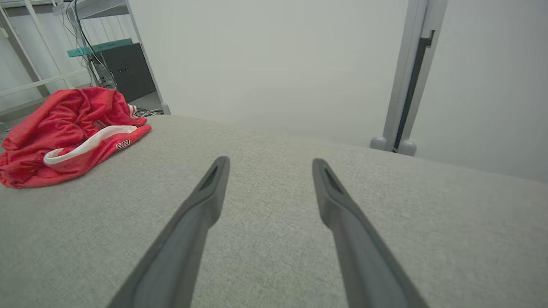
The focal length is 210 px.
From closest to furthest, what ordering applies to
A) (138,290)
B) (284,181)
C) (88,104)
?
(138,290) < (284,181) < (88,104)

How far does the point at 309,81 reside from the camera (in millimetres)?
593

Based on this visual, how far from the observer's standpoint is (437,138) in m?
0.503

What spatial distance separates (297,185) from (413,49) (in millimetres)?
427

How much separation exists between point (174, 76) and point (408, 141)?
35.16 inches

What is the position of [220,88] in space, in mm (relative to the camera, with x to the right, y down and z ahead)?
(-194, -236, 785)

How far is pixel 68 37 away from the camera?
6.820ft

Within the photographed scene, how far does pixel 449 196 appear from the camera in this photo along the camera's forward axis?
0.723 feet

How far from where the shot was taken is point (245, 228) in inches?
7.96

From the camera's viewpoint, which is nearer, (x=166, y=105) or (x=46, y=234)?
(x=46, y=234)

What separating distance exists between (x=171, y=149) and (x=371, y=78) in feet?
1.562

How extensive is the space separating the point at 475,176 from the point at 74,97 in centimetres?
63.8

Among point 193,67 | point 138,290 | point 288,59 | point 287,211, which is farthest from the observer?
point 193,67

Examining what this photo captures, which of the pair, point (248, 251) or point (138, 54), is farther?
point (138, 54)

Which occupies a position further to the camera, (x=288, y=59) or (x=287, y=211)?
(x=288, y=59)

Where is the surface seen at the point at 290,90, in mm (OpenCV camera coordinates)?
(54, -186, 640)

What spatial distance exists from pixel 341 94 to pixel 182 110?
0.738 metres

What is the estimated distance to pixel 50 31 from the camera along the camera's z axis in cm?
198.0

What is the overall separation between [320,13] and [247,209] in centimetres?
49.6

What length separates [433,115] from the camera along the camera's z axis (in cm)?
48.6

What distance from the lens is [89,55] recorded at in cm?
159.9

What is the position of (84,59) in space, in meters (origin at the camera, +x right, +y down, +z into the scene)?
(-1.403, -0.693, 1.512)

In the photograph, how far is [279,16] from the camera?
54.5cm
